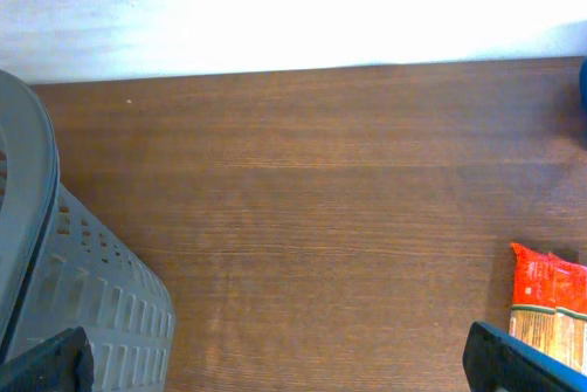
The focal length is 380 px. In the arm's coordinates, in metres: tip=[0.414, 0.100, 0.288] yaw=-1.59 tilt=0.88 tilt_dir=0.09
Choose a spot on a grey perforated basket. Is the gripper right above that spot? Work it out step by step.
Grey perforated basket: at (23, 270)
Where the gripper would land: (319, 369)
Offset right in the image ≈ -0.100 m
Offset up in the image ≈ 0.028 m
Image right, in the arm's axes = (cos(yaw), sin(yaw)) = (cos(-1.59), sin(-1.59)) = (-0.019, -1.000)
Image up, in the arm's axes = (-sin(yaw), cos(yaw)) = (1.000, -0.019)
Move = offset right * image right + offset up * image up = -0.100 * (-0.019, -1.000) + 0.028 * (1.000, -0.019) = (0.030, 0.099) m
Goal = tip + move = (0.414, 0.100) + (0.030, 0.099) = (0.444, 0.199) m
Length of the move = sqrt(0.030^2 + 0.099^2) = 0.103 m
Lined up (within 0.02 m)? 0.103 >= 0.02, so no
